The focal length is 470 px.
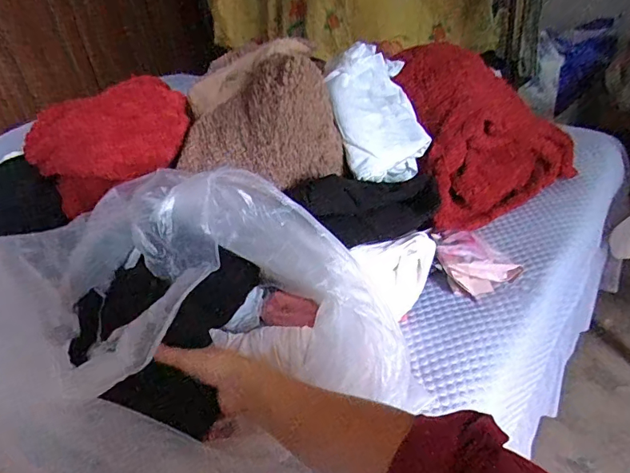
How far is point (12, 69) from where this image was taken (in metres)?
1.98

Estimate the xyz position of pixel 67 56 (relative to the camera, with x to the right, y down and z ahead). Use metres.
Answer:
(-1.120, -0.816, 2.120)

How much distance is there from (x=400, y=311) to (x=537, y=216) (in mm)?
382

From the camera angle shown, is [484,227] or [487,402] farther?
[484,227]

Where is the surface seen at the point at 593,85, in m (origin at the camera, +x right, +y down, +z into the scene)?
(0.990, -0.538, 1.664)

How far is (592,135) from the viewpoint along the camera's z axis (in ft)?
3.60

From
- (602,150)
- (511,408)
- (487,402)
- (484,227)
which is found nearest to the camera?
(487,402)

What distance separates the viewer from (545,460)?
999mm

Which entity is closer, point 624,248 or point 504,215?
point 504,215

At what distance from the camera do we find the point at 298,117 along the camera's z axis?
0.65m

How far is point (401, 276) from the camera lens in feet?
2.31

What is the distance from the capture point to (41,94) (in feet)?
6.80

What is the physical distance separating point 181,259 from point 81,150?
32.5 centimetres

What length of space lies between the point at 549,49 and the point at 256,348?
4.362 ft

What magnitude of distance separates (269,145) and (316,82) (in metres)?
0.11

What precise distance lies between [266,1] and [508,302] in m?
1.63

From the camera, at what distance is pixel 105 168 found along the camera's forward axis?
2.417 feet

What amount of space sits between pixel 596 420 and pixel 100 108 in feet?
3.96

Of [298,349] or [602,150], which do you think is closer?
[298,349]

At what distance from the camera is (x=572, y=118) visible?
6.073ft

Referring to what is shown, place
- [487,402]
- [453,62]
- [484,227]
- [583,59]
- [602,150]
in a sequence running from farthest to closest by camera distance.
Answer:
[583,59] > [602,150] > [484,227] > [453,62] > [487,402]

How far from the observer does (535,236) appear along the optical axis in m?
0.86

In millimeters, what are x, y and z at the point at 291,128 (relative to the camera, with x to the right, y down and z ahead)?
(-33, -151, 651)
